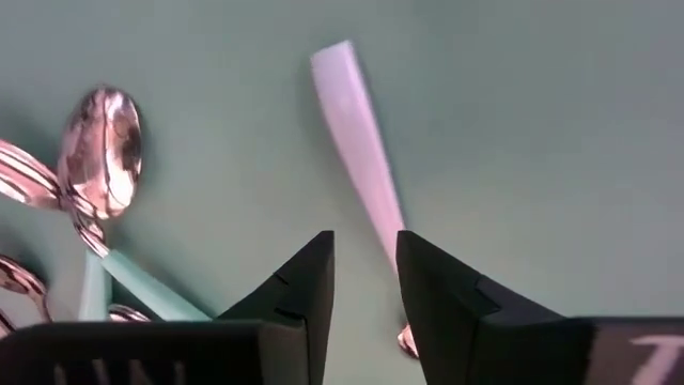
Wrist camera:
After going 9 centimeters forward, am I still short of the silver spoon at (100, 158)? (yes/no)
No.
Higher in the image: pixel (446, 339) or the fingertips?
The fingertips.
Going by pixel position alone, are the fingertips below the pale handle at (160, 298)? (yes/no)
No.
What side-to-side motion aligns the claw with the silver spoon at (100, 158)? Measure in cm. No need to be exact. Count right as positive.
-11
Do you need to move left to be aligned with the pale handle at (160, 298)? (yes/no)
Yes.
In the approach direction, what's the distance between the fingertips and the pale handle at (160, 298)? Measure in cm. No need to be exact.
5
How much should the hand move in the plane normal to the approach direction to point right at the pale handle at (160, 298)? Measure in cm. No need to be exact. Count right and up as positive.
-10, -6
